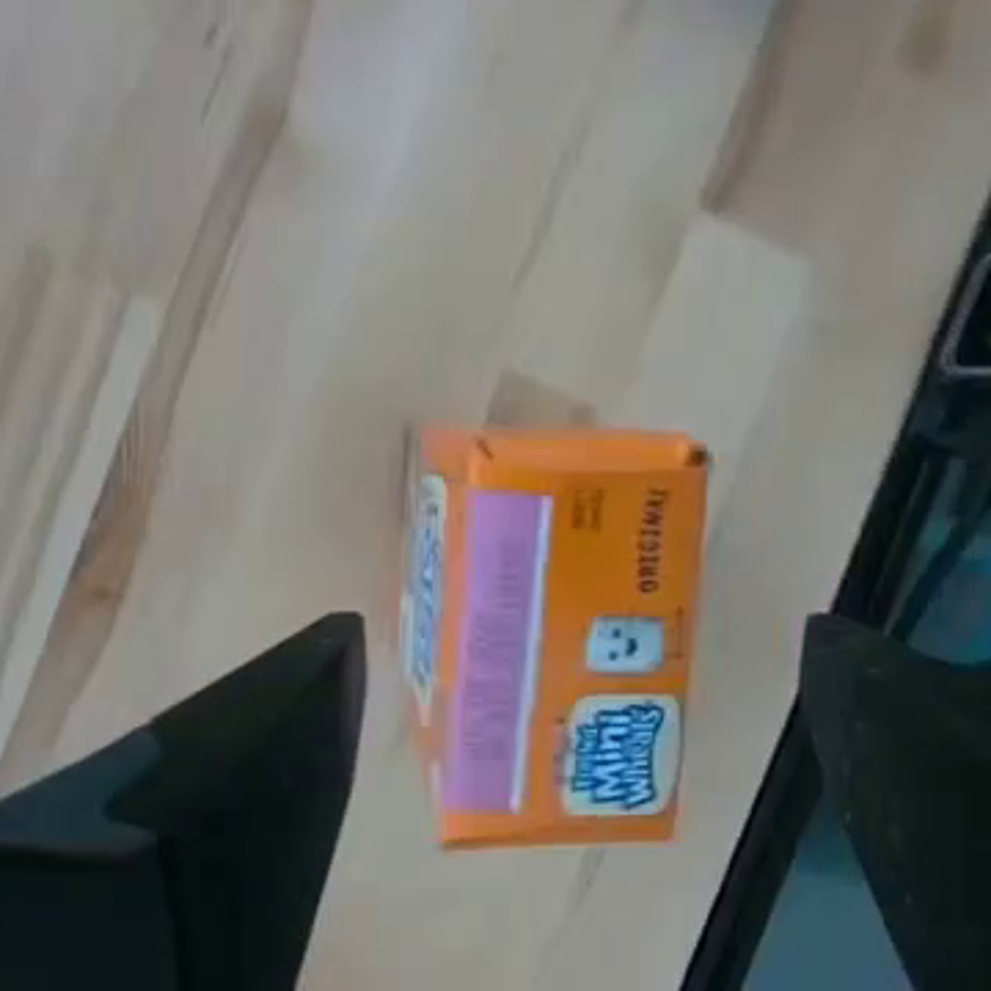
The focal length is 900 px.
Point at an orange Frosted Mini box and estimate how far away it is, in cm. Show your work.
Location: (554, 535)
Edge pixels: (538, 840), (559, 430)
Apparent size = √((559 - 538)² + (840 - 430)²) = 411 px
Actual size ≈ 7.1 cm
Distance = focal length · actual size / apparent size = 900 · 7.1 / 411 = 15.5 cm
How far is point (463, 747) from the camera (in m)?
0.151
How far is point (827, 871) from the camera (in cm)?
31.2
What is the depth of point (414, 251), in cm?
26.0
